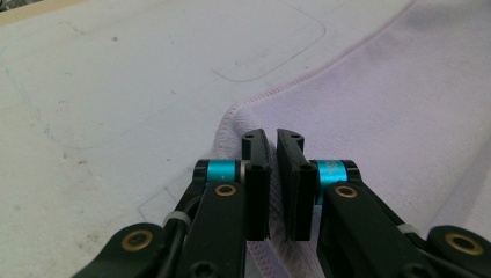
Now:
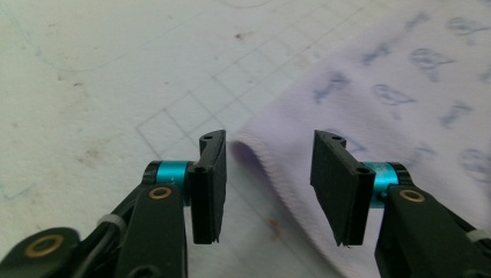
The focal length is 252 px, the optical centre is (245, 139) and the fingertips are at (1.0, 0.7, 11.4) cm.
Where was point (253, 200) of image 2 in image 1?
out of view
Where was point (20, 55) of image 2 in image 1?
[29, 132]
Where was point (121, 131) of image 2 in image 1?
[122, 212]
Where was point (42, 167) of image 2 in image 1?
[40, 255]
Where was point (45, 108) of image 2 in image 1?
[49, 188]
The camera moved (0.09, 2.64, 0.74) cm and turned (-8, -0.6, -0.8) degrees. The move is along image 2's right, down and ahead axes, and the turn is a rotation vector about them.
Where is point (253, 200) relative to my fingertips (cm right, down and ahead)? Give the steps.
Match in image 1: out of view, so can't triangulate
Depth: about 13.1 cm
Right of the camera = (x - centre x) * depth / focal length = (253 - 245) * 13.1 / 252 = 0.4 cm
Down from the camera = (y - centre y) * depth / focal length = (200 - 139) * 13.1 / 252 = 3.2 cm
From the fingertips = (right, down, depth) - fingertips = (0.4, 3.2, 13.1) - (1.0, 0.7, 11.4) = (-0.6, 2.5, 1.7) cm
Would the fingertips close on that exact spot? no
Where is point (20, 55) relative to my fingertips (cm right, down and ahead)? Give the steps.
Match in image 1: (29, 132)
Lens distortion: small
With the camera's turn undone = (29, 132) rotated by (8, 0.6, 0.8) degrees = (31, 94)
Parallax in y = 94 - 55 = 39 px
Pixels from centre = 94 - 139 = -45 px
Depth = (focal length * move down - pixels from centre * move ahead) / parallax = (252 * 2.64 - (-45) * 0.74) / 39 = (665.28 - (-33.3)) / 39 = 698.58 / 39 = 17.9 cm
Right of the camera: about -16.2 cm
Down from the camera: about -6.0 cm
From the fingertips = (right, down, depth) - fingertips = (-16.2, -6.0, 17.9) - (1.0, 0.7, 11.4) = (-17.2, -6.7, 6.5) cm
Would the fingertips close on that exact spot? no
